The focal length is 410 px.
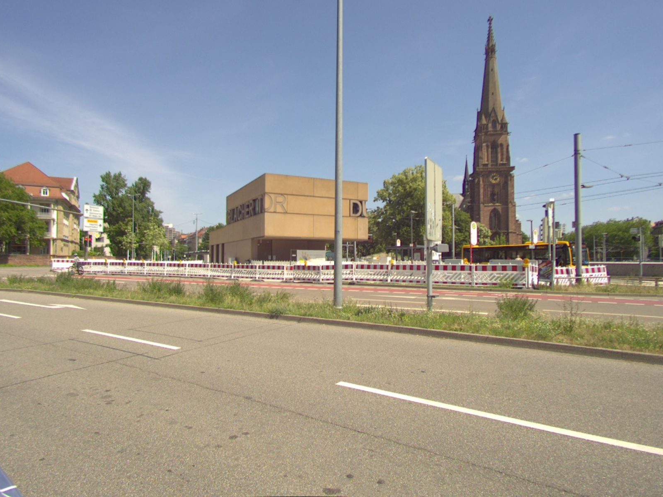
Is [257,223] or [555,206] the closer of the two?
[555,206]

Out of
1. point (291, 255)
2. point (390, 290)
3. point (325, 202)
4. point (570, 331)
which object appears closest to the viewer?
point (570, 331)

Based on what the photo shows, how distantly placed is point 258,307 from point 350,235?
24225mm

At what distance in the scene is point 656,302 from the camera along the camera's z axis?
46.2ft

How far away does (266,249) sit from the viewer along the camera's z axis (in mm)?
34511

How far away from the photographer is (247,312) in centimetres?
972

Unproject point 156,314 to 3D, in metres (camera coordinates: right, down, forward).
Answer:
(-4.52, 1.65, 10.40)

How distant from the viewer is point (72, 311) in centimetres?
1089

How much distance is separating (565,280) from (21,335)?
21.0 meters

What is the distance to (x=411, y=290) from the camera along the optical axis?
62.8ft

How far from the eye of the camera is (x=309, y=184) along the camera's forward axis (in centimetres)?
3253

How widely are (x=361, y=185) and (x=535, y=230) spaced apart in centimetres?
1523

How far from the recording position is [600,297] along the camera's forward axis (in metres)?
15.6

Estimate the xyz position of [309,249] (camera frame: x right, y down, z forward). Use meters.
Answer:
(-2.03, 0.13, 36.74)

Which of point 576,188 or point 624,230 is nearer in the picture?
point 576,188

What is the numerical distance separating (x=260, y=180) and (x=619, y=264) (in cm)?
3490

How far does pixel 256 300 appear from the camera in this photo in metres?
10.2

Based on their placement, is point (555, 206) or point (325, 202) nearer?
point (555, 206)

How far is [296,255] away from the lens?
3563 centimetres

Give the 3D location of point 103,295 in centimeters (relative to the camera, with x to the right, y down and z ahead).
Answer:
(-763, 153, 1330)

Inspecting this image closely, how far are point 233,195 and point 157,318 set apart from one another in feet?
99.8

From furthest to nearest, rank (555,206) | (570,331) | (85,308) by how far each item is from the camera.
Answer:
(555,206) → (85,308) → (570,331)

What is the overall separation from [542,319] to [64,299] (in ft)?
47.6
